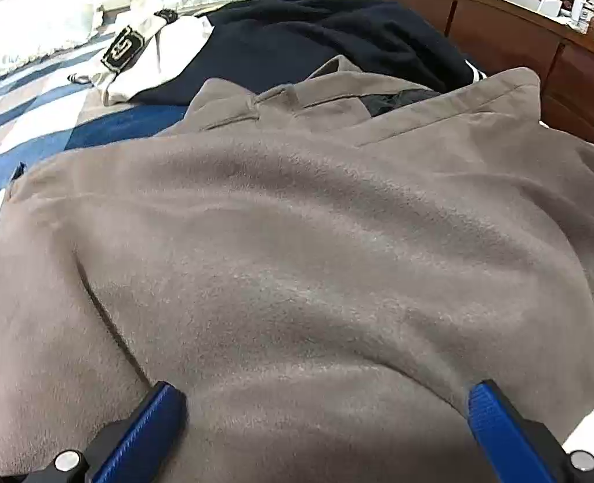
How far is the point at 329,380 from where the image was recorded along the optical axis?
0.352 ft

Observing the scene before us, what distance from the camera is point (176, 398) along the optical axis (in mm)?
102

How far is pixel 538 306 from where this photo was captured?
0.399ft

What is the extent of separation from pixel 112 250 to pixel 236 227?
2.28 inches

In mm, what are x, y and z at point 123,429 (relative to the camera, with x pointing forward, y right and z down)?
(81, -50, 50)

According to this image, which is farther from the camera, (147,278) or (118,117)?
(118,117)

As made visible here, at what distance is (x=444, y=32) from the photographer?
0.977 metres

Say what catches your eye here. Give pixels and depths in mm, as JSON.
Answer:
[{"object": "dark navy garment", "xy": [325, 33], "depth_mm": 394}, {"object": "taupe-grey fleece sweatshirt", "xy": [302, 242], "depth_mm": 135}]

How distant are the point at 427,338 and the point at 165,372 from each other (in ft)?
0.301

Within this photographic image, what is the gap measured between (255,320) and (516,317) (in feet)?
0.328

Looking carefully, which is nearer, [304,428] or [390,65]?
[304,428]

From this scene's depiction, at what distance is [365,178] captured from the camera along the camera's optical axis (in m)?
0.148

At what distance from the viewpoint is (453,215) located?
0.462 feet

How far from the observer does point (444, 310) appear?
0.121 m

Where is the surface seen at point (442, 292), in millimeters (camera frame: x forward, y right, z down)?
(125, 54, 18)

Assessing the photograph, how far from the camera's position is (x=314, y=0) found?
0.419 meters

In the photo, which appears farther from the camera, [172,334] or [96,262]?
[96,262]

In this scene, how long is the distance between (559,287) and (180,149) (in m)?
0.186
